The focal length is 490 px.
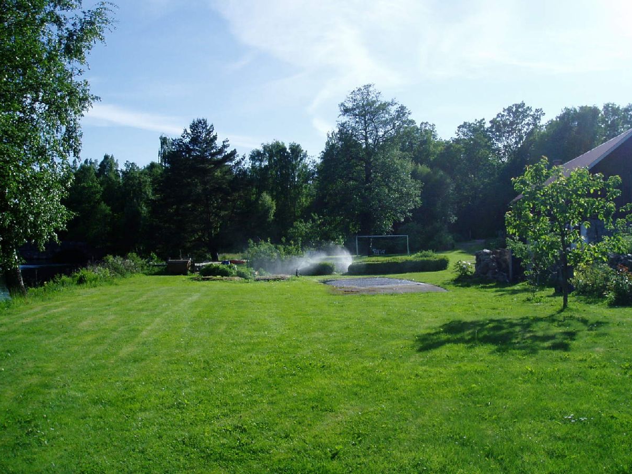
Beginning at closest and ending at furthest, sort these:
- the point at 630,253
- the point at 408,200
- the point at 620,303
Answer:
the point at 620,303, the point at 630,253, the point at 408,200

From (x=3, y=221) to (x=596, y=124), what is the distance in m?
65.9

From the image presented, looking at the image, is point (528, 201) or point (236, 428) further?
point (528, 201)

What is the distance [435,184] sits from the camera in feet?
192

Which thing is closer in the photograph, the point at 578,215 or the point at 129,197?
the point at 578,215

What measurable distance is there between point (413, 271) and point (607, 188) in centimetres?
1700

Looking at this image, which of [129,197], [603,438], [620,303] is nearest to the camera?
[603,438]

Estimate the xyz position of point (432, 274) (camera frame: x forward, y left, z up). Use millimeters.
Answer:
(24579, -5875, -1903)

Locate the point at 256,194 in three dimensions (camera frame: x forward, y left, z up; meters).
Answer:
(61.29, 7.42, 5.32)

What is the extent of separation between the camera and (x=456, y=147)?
67.4m

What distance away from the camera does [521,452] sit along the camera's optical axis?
4322 millimetres

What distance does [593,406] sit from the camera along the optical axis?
5.20 m

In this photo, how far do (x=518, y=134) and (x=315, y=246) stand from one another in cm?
5133

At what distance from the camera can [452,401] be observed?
5.54 meters

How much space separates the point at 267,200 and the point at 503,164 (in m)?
32.1

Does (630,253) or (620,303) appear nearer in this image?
(620,303)

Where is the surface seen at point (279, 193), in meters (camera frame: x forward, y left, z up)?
(64.40, 4.81, 5.73)

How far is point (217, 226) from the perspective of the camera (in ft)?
162

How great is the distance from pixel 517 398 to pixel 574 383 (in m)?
1.00

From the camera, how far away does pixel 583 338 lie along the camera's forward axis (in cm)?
819

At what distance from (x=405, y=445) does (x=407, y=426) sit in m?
0.40

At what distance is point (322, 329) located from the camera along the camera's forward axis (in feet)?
31.6

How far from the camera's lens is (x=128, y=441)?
16.0 ft
